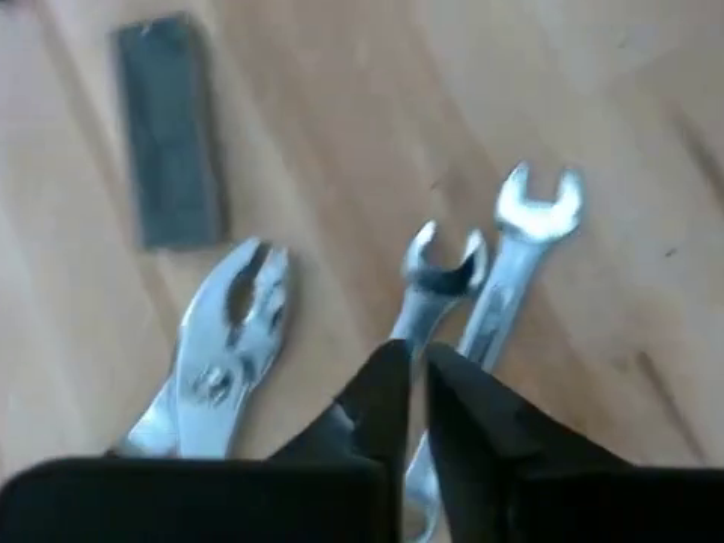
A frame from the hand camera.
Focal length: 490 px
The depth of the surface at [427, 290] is 14 centimeters.
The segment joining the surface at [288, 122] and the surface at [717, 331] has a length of 13 centimeters.
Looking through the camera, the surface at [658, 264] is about 13 centimeters away.
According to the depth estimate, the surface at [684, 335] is 13 centimeters from the camera.
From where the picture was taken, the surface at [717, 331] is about 13 centimeters away.
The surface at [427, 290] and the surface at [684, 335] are 7 centimeters apart.
